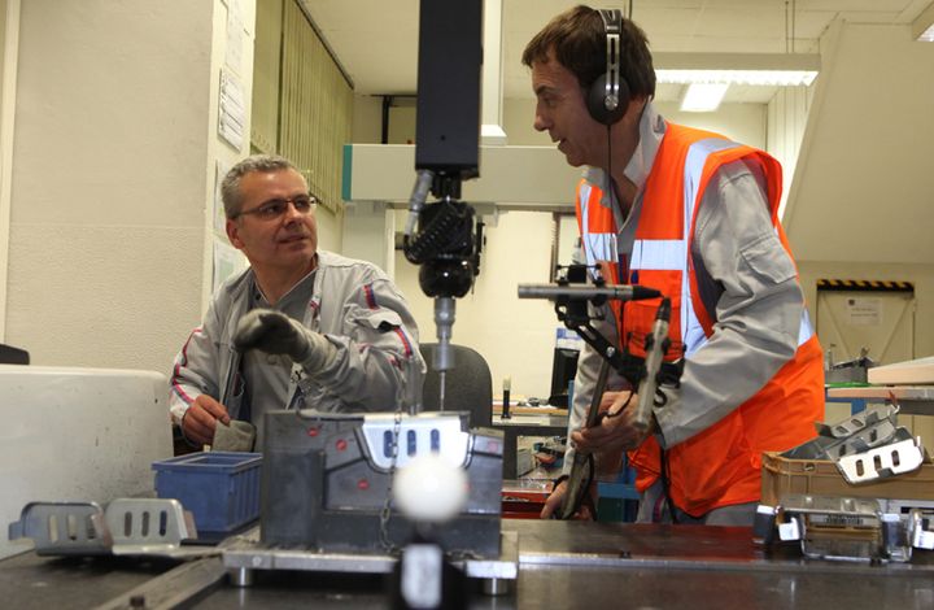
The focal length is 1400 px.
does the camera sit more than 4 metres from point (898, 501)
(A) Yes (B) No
(B)
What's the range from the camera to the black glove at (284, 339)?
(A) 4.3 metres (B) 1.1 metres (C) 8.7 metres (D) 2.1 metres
(D)
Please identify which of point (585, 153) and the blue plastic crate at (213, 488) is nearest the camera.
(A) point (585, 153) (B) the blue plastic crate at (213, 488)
(B)
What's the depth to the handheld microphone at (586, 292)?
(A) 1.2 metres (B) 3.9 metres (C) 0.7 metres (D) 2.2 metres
(D)
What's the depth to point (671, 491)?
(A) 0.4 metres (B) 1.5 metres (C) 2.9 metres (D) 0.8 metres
(C)
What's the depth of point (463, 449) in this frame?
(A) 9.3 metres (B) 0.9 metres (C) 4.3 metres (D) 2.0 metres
(D)
